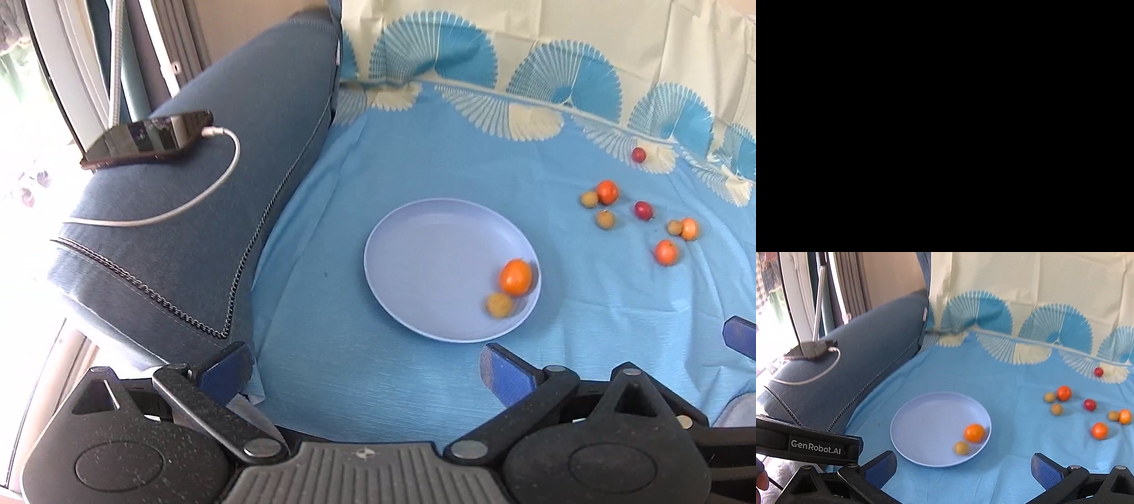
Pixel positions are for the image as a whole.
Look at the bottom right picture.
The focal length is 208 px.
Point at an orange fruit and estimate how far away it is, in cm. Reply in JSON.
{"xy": [974, 432], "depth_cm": 37.6}
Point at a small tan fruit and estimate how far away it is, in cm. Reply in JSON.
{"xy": [961, 447], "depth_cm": 35.7}
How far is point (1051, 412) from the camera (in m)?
0.446
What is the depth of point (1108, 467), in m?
0.310
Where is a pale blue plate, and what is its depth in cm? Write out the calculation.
Position in the image: (922, 424)
Endpoints: (890, 429), (991, 429)
Size in pixels = 991 - 890 = 101 px
True size ≈ 19.5 cm
Depth = focal length * true size / size in pixels = 208 * 19.5 / 101 = 40.2 cm
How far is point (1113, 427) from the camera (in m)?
0.396
